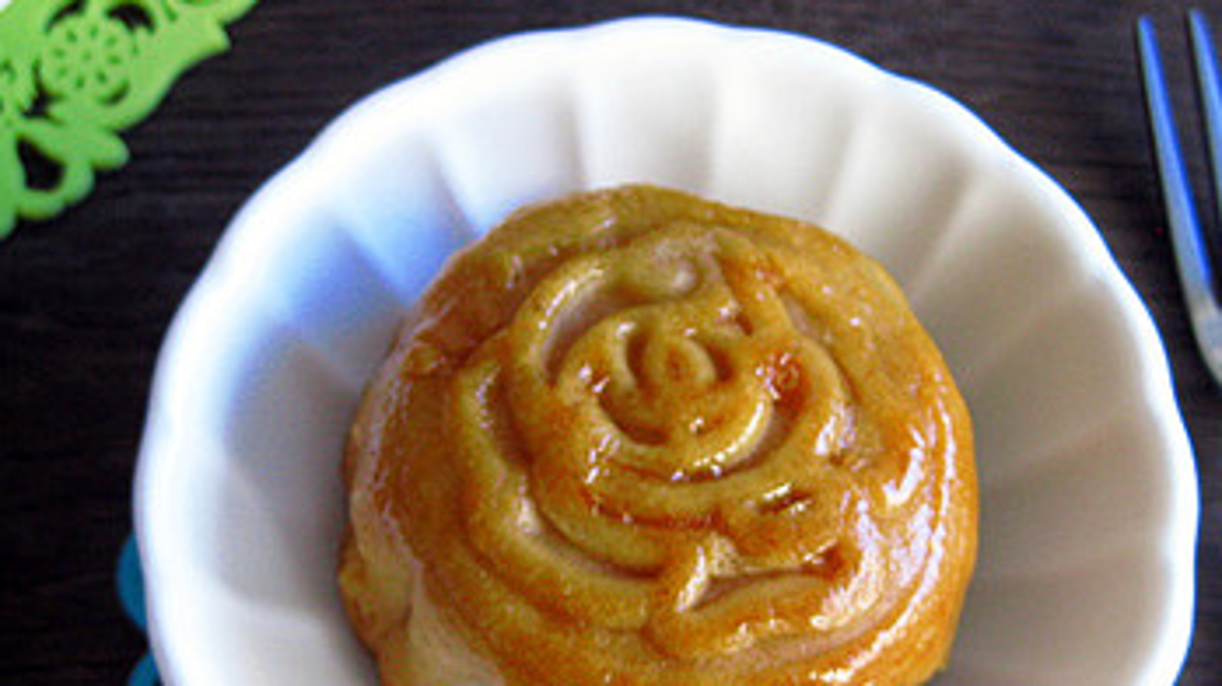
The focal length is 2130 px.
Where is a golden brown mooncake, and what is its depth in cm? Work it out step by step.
Pixel: (656, 502)
Opposite edges: (348, 607), (957, 397)
Span in the image = √((957 - 348)² + (607 - 397)²) = 644 px
Actual span ≈ 6.1 cm
Distance = focal length × actual span / span in the image = 2130 × 6.1 / 644 = 20.2 cm
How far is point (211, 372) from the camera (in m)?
0.209
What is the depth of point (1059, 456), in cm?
21.9
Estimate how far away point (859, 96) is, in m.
0.223
